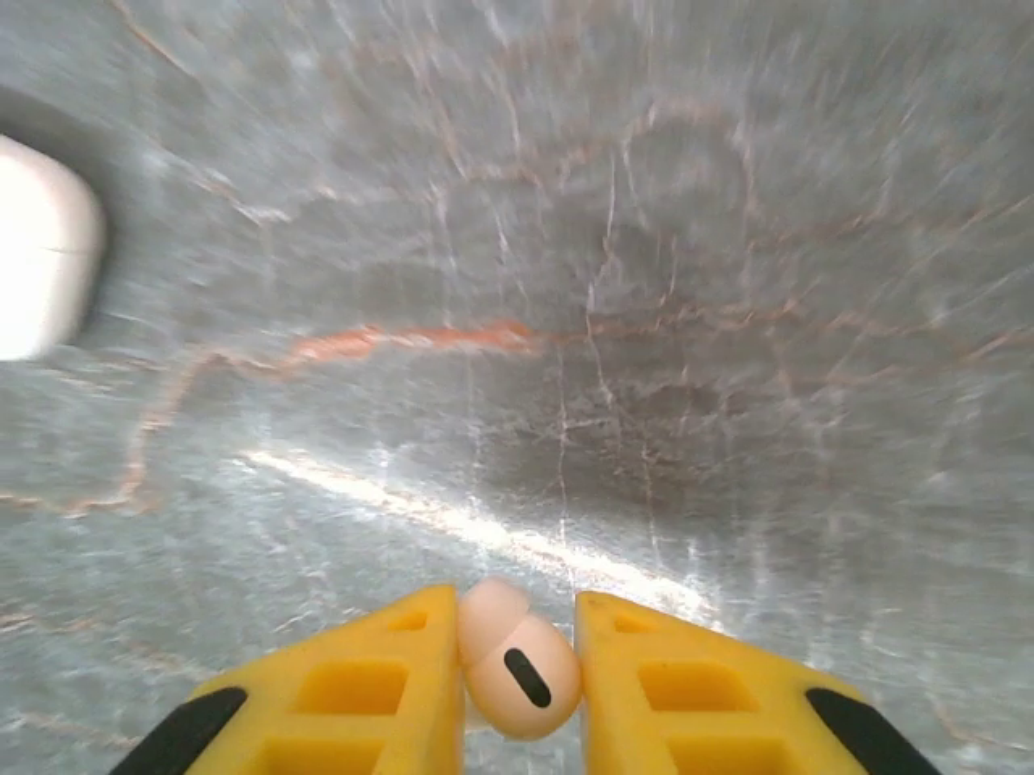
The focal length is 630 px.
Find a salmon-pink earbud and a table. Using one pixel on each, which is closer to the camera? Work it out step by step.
Salmon-pink earbud: pixel (517, 654), depth ≈ 8.5 cm
Table: pixel (679, 291), depth ≈ 12.1 cm
Compare the depths: 8.5 < 12.1
Closer: salmon-pink earbud
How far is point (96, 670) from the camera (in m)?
0.158
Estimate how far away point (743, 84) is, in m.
0.113
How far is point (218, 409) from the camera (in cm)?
14.0
